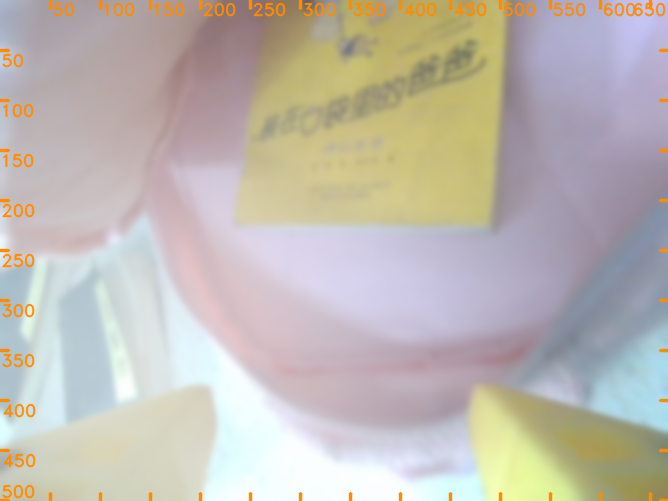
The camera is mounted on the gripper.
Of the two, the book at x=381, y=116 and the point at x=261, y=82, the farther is the point at x=261, y=82.
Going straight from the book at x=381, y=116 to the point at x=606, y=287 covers 12.4 centimeters.
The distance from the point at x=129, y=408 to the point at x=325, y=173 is 14.9 centimeters.
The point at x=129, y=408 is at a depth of 7.9 centimeters.
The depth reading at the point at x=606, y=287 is 17.0 centimeters.
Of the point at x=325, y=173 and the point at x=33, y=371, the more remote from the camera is the point at x=33, y=371.
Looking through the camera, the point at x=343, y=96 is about 20.6 centimeters away.
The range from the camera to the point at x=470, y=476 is 19.5 centimeters.
